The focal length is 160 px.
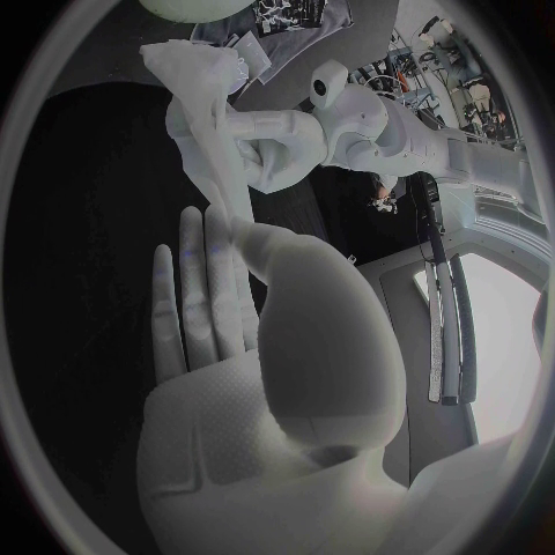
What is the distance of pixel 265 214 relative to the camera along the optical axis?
1020mm

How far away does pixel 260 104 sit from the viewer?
1.400ft

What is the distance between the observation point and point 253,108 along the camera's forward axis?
1.404 ft

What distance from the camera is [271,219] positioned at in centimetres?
106.7

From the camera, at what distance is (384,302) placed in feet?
5.291

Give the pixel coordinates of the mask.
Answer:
(194, 110)

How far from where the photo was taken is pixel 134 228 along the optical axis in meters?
0.343
